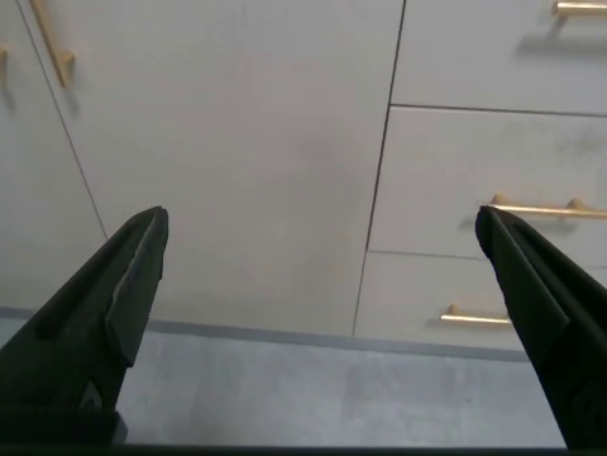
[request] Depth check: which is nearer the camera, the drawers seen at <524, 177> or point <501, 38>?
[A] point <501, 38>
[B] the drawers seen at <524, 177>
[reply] A
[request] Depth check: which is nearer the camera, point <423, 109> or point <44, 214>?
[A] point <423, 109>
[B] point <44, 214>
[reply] A
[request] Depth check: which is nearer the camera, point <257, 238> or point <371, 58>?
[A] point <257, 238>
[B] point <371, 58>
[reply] B
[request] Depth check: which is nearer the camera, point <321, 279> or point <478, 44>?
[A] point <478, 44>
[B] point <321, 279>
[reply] A
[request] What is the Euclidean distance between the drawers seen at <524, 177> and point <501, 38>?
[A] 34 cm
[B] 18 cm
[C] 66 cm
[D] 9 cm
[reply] B
